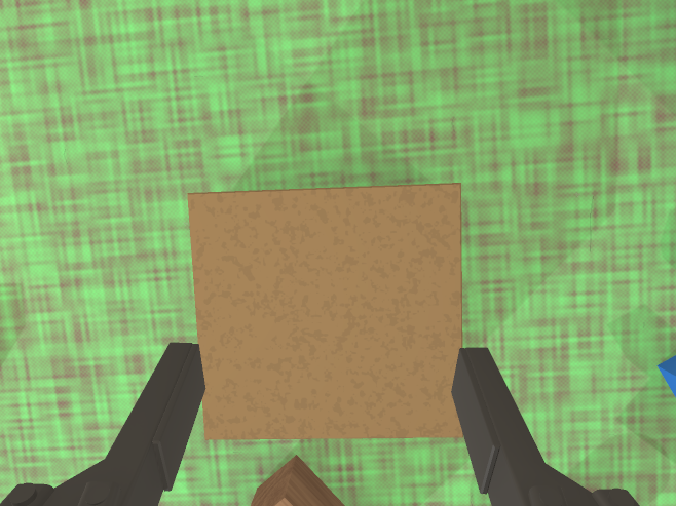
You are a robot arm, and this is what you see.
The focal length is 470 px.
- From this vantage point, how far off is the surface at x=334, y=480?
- 32.2 centimeters
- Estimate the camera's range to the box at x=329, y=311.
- 23.6 centimeters
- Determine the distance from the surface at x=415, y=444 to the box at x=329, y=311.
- 14.0 centimeters
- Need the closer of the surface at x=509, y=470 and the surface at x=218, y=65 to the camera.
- the surface at x=509, y=470
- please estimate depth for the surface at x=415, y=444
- 31.6 centimeters
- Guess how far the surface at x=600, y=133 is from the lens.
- 28.7 centimeters
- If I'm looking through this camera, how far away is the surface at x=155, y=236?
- 31.1 centimeters
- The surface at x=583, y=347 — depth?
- 30.2 centimeters
